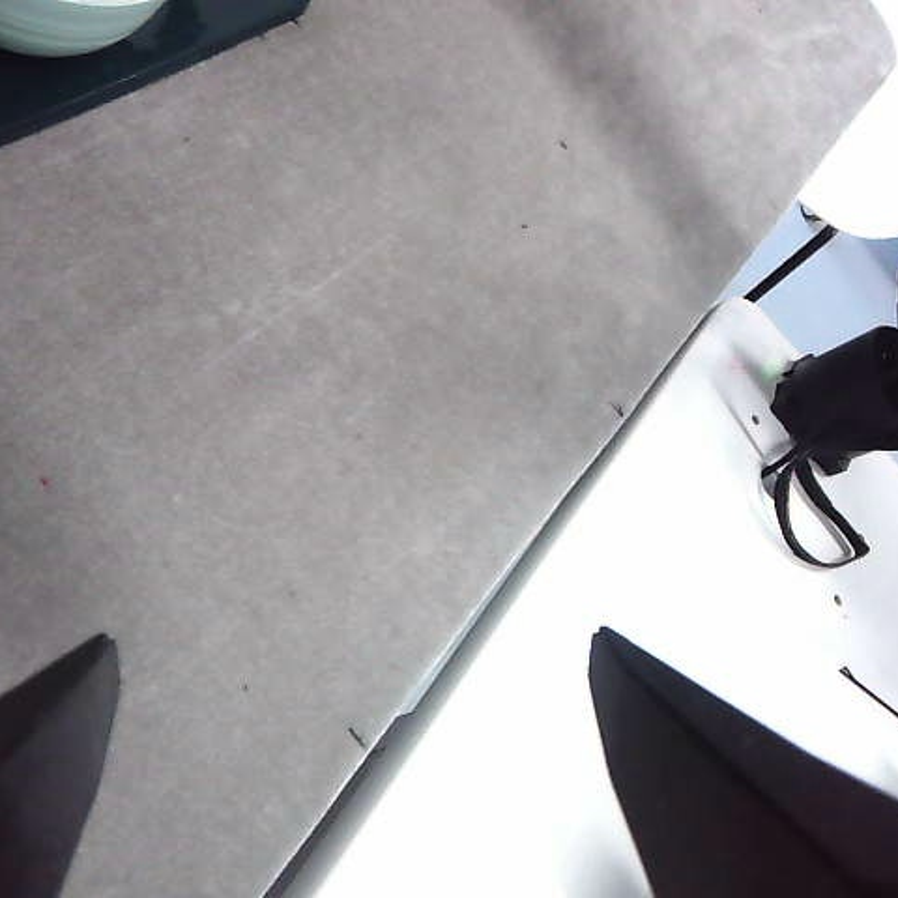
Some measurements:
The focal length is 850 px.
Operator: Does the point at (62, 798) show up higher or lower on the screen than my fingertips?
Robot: lower
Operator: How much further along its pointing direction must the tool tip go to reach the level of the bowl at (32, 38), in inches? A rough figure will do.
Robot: ~9 in
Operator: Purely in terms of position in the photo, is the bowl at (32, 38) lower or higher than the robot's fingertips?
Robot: higher
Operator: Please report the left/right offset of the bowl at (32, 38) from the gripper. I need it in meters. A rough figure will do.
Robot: left: 0.12 m
